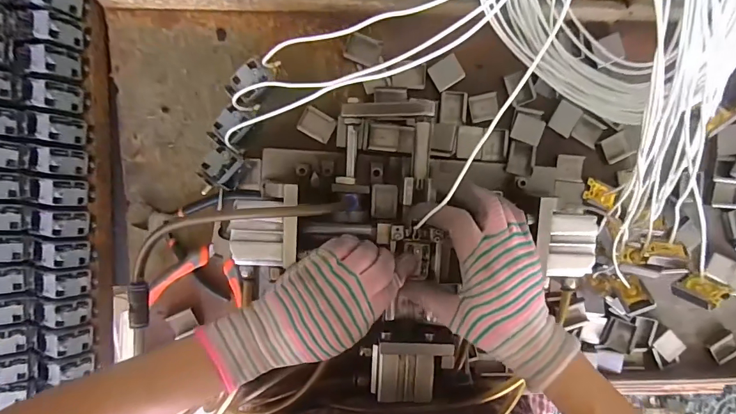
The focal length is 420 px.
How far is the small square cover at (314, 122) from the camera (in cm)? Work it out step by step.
Opposite edges: (301, 115), (333, 134)
Real size ≈ 3.7 cm
Apparent size = sqrt((333 - 301)^2 + (134 - 115)^2) = 37 px
Depth = focal length * real size / apparent size = 420 * 3.7 / 37 = 42.0 cm
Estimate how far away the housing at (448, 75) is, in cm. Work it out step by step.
Opposite edges: (431, 81), (460, 64)
Real size ≈ 3.4 cm
Apparent size = sqrt((460 - 431)^2 + (81 - 64)^2) = 34 px
Depth = focal length * real size / apparent size = 420 * 3.4 / 34 = 42.0 cm
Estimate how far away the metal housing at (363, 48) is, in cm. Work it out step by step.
Opposite edges: (343, 50), (383, 50)
Real size ≈ 3.9 cm
Apparent size = 383 - 343 = 40 px
Depth = focal length * real size / apparent size = 420 * 3.9 / 40 = 41.0 cm
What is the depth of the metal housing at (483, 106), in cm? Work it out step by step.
Opposite edges: (468, 110), (499, 104)
Real size ≈ 3.1 cm
Apparent size = sqrt((499 - 468)^2 + (110 - 104)^2) = 32 px
Depth = focal length * real size / apparent size = 420 * 3.1 / 32 = 40.7 cm
